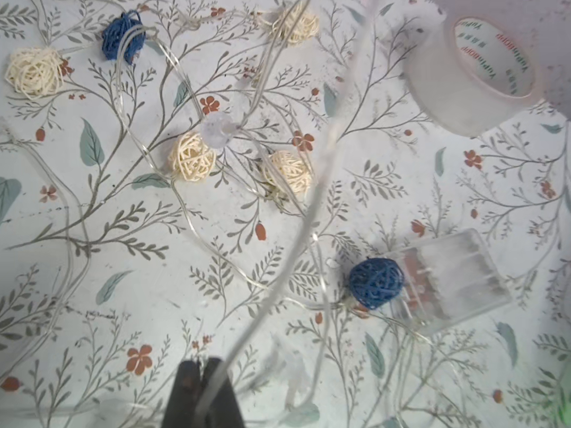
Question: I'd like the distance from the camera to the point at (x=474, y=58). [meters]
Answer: 0.369 meters.

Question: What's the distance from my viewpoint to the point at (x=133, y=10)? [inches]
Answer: 8.8 inches.

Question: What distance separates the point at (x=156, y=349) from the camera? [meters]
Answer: 0.185 meters.

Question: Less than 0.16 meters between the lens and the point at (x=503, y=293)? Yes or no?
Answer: No.

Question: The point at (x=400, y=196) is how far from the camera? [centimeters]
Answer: 29.0 centimeters.

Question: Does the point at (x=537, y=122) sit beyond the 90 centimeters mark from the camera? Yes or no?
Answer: No.

